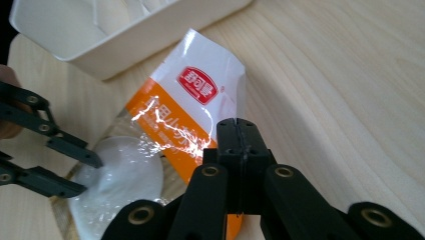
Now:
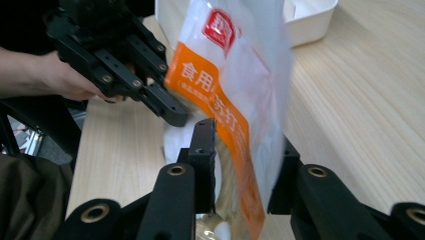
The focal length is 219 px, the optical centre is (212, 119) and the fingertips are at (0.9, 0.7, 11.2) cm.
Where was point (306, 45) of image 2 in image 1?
[233, 14]
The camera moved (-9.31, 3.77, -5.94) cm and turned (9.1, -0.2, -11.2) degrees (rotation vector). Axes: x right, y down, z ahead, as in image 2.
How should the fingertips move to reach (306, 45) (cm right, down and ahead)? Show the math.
In image 1: (233, 14)
Lens distortion: small
Without the rotation = (233, 14) rotated by (-9.1, 0.2, 11.2) degrees = (248, 59)
Parallax in x = 248 - 306 = -58 px
Pixels from centre = 248 - 212 = 36 px
Depth = (focal length · move right - pixels from centre · move ahead) / parallax = (219 · (-9.31) - 36 · (-5.94)) / (-58) = (-2038.89 - (-213.84)) / (-58) = -1825.05 / (-58) = 31.5 cm
Right of the camera ≈ 13.7 cm
Down from the camera ≈ -10.9 cm
From the fingertips = (right, down, depth) - fingertips = (13.7, -10.9, 31.5) - (0.9, 0.7, 11.2) = (12.8, -11.6, 20.3) cm
Between the fingers? no
